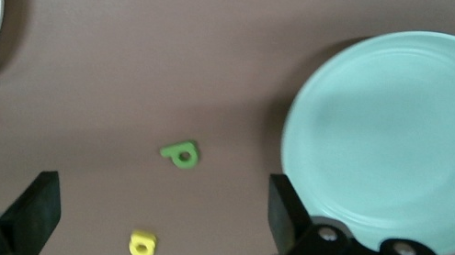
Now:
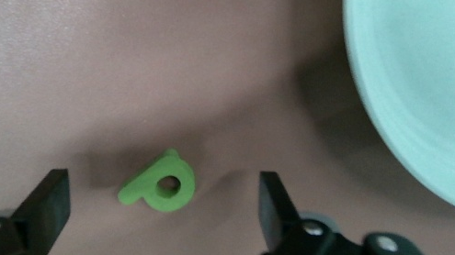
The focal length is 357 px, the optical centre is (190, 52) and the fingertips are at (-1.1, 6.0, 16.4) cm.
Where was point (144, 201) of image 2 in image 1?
[171, 159]
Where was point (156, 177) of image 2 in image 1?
[180, 150]
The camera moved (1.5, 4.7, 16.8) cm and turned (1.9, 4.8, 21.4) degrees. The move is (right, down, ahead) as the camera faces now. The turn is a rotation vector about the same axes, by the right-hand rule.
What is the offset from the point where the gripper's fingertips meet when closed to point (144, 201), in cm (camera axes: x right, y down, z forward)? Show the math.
In image 1: (171, 159)
Lens distortion: small
Corrected for the turn = (171, 159) rotated by (-1.9, -4.8, -21.4) degrees = (184, 177)
Parallax in x = 184 - 144 = 40 px
Pixels from centre = 184 - 190 = -6 px
Depth = (focal length * move right - pixels from centre * move ahead) / parallax = (357 * 1.5 - (-6) * 16.8) / 40 = (535.5 - (-100.8)) / 40 = 636.3 / 40 = 15.9 cm
Right of the camera = (x - centre x) * depth / focal length = (144 - 190) * 15.9 / 357 = -2.0 cm
Down from the camera = (y - centre y) * depth / focal length = (201 - 52) * 15.9 / 357 = 6.6 cm
Offset = (right, down, depth) - fingertips = (-2.0, 6.6, 15.9) - (-1.1, 6.0, 16.4) = (-0.9, 0.6, -0.5) cm
If I closed now, would that point be between the fingertips? yes
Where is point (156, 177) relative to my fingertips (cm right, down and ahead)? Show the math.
In image 1: (180, 150)
Lens distortion: small
Corrected for the turn = (180, 150) rotated by (-1.9, -4.8, -21.4) degrees = (190, 165)
Parallax in x = 190 - 156 = 34 px
Pixels from centre = 190 - 190 = 0 px
Depth = (focal length * move right - pixels from centre * move ahead) / parallax = (357 * 1.5 - 0 * 16.8) / 34 = (535.5 - 0) / 34 = 535.5 / 34 = 15.8 cm
Right of the camera = (x - centre x) * depth / focal length = (156 - 190) * 15.8 / 357 = -1.5 cm
Down from the camera = (y - centre y) * depth / focal length = (177 - 52) * 15.8 / 357 = 5.5 cm
Offset = (right, down, depth) - fingertips = (-1.5, 5.5, 15.8) - (-1.1, 6.0, 16.4) = (-0.4, -0.5, -0.6) cm
If I closed now, would that point be between the fingertips? yes
